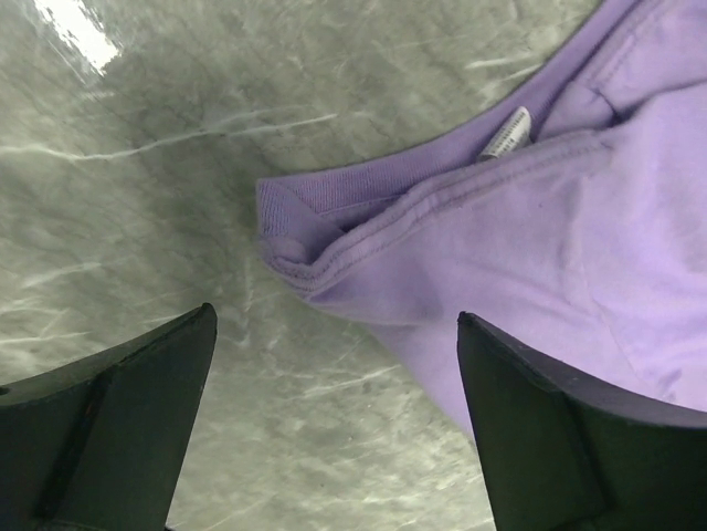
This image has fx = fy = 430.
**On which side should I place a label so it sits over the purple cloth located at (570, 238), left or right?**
right

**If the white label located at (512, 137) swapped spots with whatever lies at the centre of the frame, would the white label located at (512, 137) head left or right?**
left

